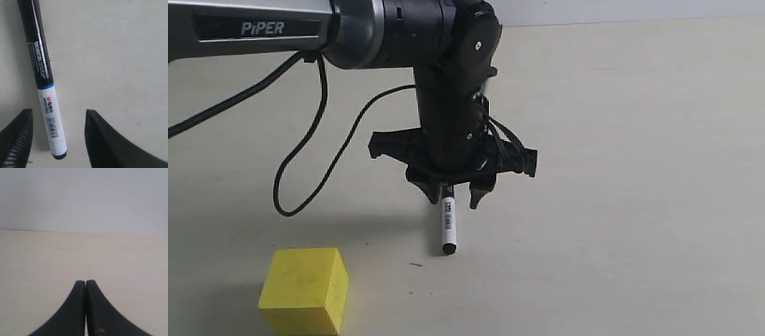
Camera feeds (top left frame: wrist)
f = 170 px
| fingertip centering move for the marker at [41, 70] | left: 15 millimetres, then up: 30 millimetres |
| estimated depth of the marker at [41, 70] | 132 millimetres |
